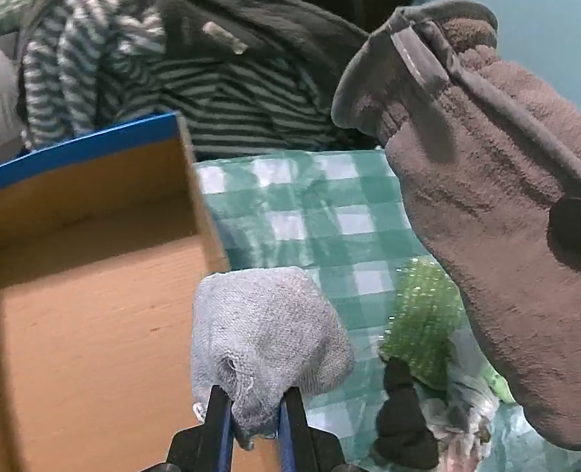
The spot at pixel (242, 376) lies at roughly 0.10 m from the camera.
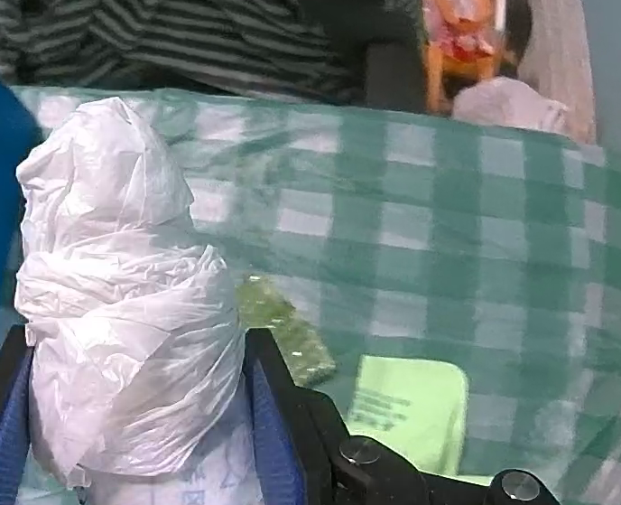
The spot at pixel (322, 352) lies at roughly 0.35 m from the camera.
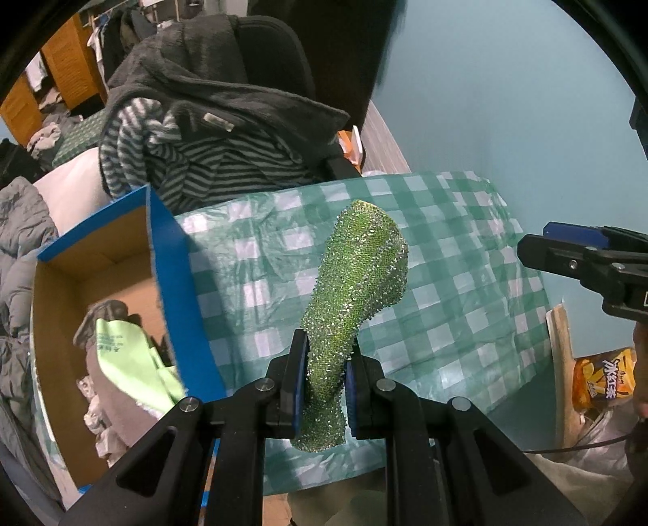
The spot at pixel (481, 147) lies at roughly 0.43 m from the camera.
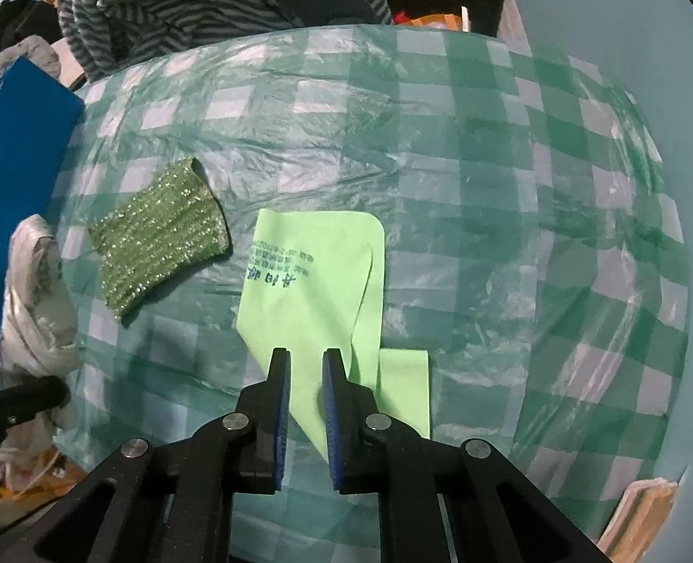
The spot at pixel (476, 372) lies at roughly 0.15 m from the camera.
